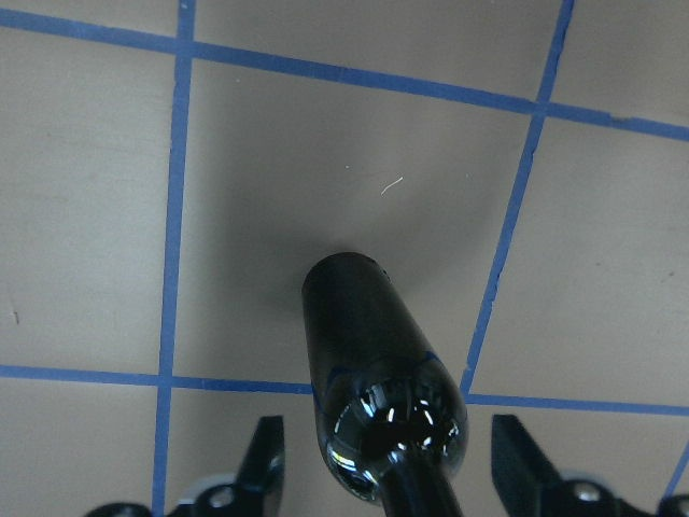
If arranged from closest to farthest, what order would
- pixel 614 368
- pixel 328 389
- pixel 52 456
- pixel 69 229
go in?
1. pixel 328 389
2. pixel 69 229
3. pixel 52 456
4. pixel 614 368

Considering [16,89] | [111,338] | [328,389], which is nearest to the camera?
[328,389]

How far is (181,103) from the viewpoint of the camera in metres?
0.318

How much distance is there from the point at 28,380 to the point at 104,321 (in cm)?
7.6

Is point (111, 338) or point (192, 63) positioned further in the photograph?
point (111, 338)

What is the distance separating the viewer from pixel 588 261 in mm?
393

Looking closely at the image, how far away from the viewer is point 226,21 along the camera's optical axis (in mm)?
305

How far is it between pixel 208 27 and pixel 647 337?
1.375 feet

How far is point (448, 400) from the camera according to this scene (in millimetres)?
212

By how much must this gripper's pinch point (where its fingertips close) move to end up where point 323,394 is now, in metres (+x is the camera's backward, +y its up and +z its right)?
(-0.064, -0.003, -0.023)

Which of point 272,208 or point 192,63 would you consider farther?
point 272,208

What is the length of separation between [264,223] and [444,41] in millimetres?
171

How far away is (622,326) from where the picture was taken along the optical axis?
41.9 cm

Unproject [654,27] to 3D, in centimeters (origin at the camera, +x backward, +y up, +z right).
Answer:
(-34.0, 15.8, 20.9)

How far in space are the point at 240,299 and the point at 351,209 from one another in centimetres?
10.5

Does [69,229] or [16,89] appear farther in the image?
[69,229]

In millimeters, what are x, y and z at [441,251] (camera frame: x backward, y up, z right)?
(-375, 5, 70)

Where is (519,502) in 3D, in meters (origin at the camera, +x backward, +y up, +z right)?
(-0.128, -0.063, 0.044)

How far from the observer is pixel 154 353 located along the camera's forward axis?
372mm

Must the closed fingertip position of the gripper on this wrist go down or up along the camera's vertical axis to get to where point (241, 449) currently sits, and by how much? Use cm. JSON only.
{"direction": "down", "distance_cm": 10.0}

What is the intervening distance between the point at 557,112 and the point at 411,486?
0.283 meters

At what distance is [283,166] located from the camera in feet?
1.112

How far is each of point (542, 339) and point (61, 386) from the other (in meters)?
0.378

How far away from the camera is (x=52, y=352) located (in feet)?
1.186

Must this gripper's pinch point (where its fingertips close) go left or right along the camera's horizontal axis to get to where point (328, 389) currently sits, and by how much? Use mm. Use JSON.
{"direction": "left", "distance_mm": 21}

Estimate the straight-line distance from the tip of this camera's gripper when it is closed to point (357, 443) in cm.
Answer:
4.3

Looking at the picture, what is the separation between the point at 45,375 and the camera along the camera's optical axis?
36.7 cm
